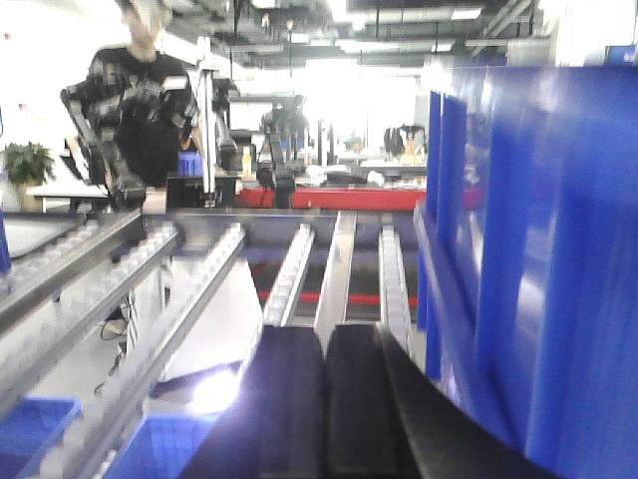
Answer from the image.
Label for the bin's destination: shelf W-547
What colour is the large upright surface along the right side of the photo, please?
Bright blue
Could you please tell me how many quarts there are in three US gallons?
There are 12 quarts in three US gallons.
Can you tell how far the spot seen at [538, 249] is from the camera?
21.7 cm
How far away from the viewer does pixel [395, 241] sit?
92.0 cm
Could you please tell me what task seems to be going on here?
The gripper seems to be moving around a rack of sloping roller rails, perhaps to pick or place something there.
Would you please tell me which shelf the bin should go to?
The bin should go to shelf W-547.
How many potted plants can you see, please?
There is one potted plant in view.
What's the camera depth reading for pixel [587, 286]?
17.9 cm
